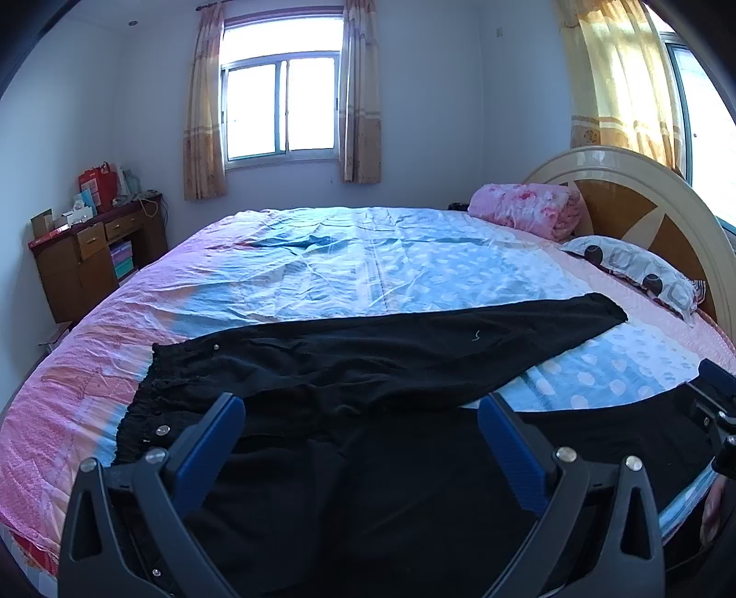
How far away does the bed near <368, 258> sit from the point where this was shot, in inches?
26.6 in
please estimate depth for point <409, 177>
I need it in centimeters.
204.8 cm
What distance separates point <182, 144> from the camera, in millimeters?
1643 mm
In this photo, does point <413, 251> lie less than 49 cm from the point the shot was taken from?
nope
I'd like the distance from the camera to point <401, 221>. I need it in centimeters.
106.9 cm
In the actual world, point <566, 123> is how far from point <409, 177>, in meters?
1.306 m
